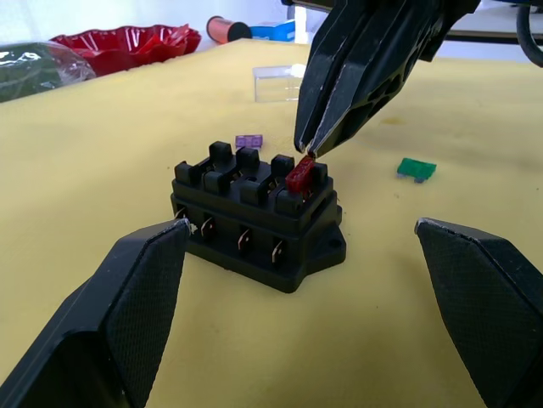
The distance between the camera and pixel <227, 215> comes out to 5.3 inches.
In this image, the depth of pixel <153, 334> is roughly 2.9 inches.
Looking at pixel <19, 15> and pixel <243, 297>, the camera sits closer to pixel <243, 297>.
